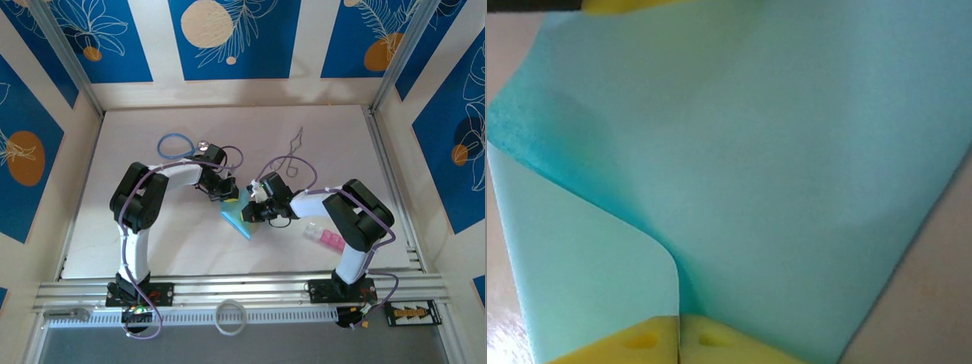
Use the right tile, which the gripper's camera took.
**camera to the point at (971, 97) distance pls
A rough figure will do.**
66 mm.

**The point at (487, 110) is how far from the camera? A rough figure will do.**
136 mm.

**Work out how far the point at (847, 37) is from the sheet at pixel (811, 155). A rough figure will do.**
18 mm.

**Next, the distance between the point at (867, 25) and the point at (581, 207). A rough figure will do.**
75 mm.

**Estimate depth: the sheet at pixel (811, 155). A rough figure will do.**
79 mm.

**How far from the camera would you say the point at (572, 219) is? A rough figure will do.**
116 mm.

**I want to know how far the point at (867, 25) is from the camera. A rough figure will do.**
72 mm.

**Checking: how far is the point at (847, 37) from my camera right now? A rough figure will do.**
74 mm.

